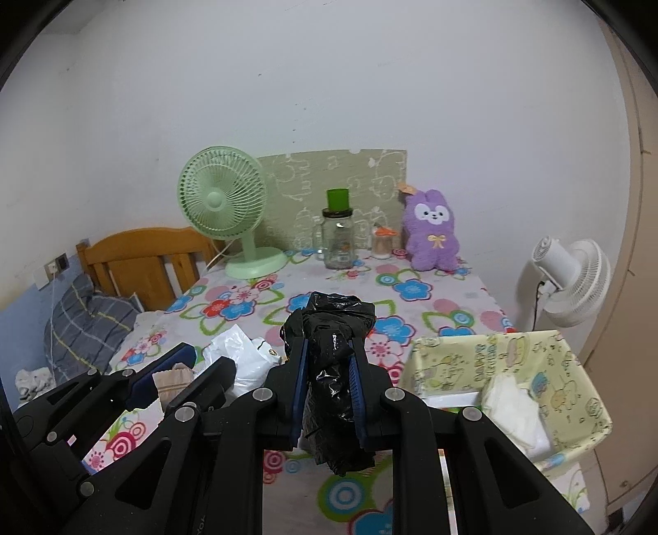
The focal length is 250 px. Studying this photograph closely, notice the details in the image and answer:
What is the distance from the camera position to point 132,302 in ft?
2.775

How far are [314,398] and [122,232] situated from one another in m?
1.075

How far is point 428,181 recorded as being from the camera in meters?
0.615

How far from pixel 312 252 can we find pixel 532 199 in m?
0.723

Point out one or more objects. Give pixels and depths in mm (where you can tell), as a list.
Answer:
- white fan (572, 272)
- yellow fabric storage box (576, 371)
- crumpled black plastic bag (329, 329): 122 mm
- small jar (381, 243): 631 mm
- purple plush rabbit (432, 231): 556 mm
- green fan (224, 206): 479 mm

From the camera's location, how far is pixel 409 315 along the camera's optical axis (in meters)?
0.430

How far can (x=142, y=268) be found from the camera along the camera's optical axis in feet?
2.701

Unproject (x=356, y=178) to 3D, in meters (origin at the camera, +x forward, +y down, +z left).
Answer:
(0.640, -0.279, -0.079)

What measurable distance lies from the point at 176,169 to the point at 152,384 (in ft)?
2.637

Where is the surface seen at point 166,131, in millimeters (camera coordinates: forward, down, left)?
(600, -495, 527)

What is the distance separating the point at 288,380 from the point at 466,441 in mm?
65

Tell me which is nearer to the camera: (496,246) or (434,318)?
(434,318)

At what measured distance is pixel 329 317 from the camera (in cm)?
13.7

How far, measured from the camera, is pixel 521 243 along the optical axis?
64.2 cm

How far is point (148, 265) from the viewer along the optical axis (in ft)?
2.670

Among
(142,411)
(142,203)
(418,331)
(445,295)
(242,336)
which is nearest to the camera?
(242,336)

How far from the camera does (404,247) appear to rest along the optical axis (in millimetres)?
710
